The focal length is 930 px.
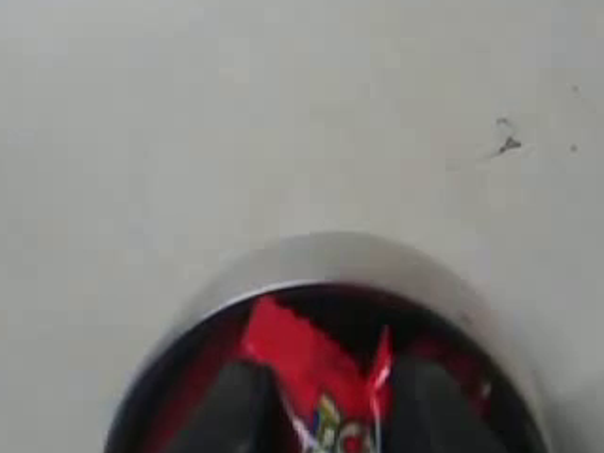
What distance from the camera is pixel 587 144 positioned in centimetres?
20.7

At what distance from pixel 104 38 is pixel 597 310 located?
129 mm

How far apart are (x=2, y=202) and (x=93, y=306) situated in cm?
3.2

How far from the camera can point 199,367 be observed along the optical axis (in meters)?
0.141

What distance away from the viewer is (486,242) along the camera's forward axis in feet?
0.689

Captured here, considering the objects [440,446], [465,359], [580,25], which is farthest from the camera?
[580,25]

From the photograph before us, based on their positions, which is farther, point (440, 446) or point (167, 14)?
point (167, 14)

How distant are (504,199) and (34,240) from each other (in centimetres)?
10.9

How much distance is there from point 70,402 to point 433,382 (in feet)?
0.436

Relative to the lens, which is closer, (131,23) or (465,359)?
(465,359)

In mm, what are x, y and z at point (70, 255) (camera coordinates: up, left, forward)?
(-7, 54, 219)

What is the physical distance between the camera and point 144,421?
14.2 centimetres

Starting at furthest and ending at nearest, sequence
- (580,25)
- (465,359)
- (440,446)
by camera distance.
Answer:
(580,25)
(465,359)
(440,446)

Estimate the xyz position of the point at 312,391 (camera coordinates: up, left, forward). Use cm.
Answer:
(-1.9, -0.1, 11.0)

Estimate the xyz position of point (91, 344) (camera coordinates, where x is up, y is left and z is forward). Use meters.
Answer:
(-0.027, 0.049, 0.220)

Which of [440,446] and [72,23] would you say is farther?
[72,23]

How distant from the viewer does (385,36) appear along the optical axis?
0.210m

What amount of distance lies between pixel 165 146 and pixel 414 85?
0.059 m

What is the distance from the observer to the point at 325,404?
0.110 m

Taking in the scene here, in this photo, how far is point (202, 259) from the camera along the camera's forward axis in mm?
216

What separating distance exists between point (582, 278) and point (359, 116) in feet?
0.204

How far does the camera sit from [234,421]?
0.098 metres

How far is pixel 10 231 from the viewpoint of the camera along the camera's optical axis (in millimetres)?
220
